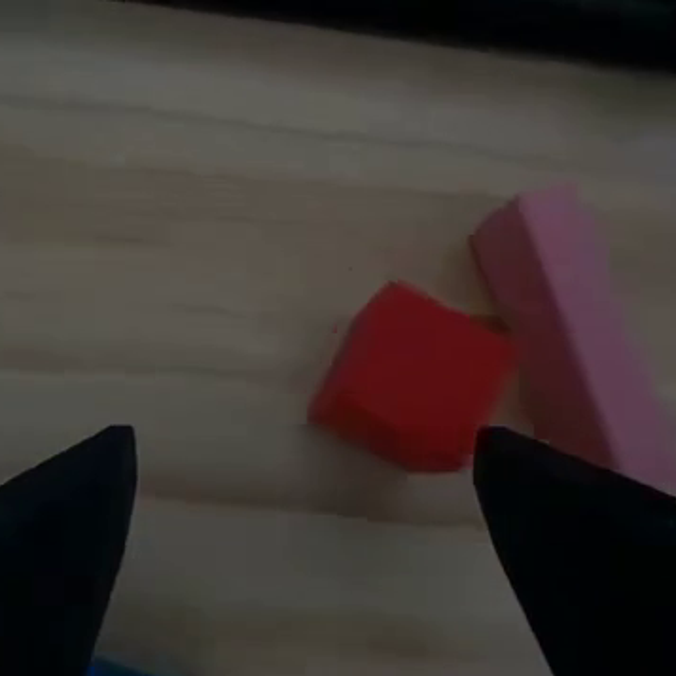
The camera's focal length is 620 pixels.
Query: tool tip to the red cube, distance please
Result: 0.033 m away.
